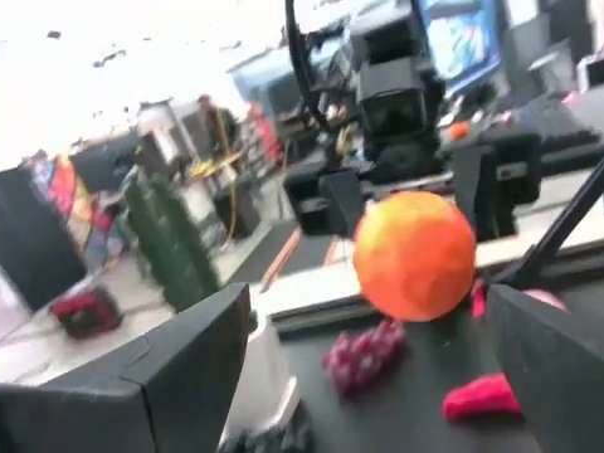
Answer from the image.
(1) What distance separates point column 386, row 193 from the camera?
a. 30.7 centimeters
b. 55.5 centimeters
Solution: a.
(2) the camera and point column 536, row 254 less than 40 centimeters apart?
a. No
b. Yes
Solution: a.
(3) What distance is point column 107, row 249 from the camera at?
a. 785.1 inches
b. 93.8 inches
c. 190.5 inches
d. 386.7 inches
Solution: c.
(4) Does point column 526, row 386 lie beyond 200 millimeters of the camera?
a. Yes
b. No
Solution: b.
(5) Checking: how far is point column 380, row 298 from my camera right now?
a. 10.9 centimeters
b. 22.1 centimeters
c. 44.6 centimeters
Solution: b.
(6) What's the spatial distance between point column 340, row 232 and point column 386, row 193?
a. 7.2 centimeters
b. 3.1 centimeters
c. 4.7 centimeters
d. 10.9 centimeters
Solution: c.
